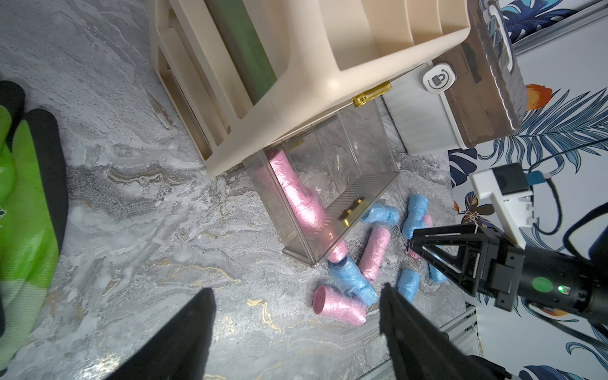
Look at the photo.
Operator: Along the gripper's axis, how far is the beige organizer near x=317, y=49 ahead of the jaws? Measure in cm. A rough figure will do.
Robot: 4
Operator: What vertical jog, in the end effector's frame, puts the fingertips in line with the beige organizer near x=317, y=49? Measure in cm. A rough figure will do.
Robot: up 9
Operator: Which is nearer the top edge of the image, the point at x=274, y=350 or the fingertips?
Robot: the fingertips
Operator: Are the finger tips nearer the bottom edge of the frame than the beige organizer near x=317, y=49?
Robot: yes
